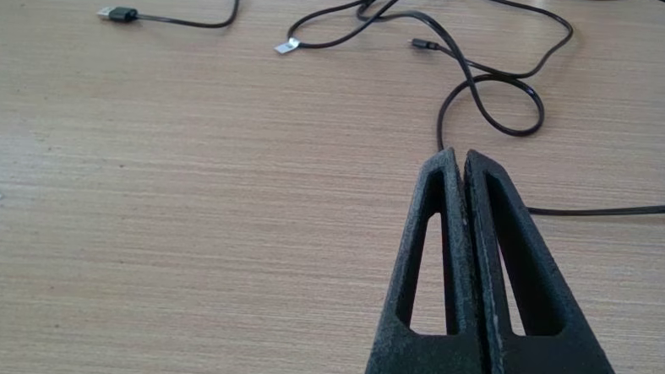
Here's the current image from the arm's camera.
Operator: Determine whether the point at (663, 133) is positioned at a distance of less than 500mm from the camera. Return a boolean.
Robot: true
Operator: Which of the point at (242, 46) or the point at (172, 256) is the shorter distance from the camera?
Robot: the point at (172, 256)
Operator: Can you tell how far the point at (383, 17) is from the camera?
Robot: 449mm
